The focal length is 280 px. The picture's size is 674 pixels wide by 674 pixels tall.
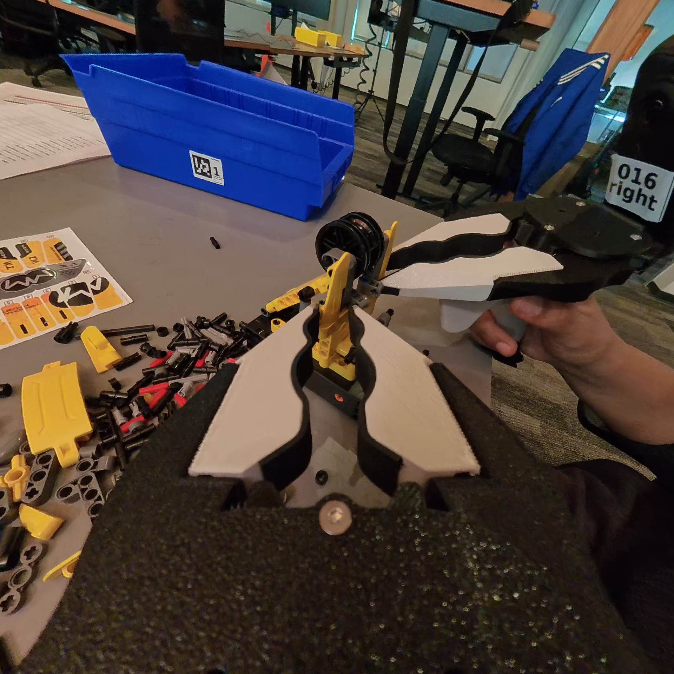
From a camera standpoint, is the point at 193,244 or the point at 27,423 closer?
the point at 27,423

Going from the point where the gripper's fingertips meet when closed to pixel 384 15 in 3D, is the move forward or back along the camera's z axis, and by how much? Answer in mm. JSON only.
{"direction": "forward", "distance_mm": 1101}

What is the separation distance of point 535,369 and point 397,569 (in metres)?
1.653

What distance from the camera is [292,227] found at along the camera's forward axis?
356 mm

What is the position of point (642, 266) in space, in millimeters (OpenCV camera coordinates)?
(173, -40, 161)

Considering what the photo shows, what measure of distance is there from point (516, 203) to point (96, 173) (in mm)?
462

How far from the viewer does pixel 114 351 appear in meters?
0.189

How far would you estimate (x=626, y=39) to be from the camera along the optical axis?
5.292 ft

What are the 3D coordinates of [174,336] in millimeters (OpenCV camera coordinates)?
(-124, 0, 215)

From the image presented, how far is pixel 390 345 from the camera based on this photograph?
10.4 cm

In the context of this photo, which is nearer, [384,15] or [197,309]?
[197,309]

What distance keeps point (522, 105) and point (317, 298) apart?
2.344 m

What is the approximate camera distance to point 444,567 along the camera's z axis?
4.6 cm

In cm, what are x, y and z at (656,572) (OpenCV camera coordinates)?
(23.7, 17.4, 21.0)

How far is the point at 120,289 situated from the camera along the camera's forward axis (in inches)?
9.23

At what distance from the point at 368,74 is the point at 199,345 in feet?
20.581

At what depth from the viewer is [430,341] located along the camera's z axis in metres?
0.268

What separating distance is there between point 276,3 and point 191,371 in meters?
6.408

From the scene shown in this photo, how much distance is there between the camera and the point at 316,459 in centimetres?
17.6

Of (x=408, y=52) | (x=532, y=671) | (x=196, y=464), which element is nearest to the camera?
(x=532, y=671)

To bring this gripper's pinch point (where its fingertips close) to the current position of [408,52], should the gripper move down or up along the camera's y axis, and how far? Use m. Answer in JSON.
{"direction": "up", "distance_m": 4.975}

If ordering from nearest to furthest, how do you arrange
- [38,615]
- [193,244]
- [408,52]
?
[38,615], [193,244], [408,52]

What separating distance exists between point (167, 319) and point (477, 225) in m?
0.240

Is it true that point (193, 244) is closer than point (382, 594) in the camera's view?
No

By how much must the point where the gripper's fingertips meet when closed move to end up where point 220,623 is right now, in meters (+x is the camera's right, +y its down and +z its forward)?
(-0.017, 0.055, -0.112)

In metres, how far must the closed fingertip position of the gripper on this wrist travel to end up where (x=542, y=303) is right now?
0.138

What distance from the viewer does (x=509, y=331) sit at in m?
0.237
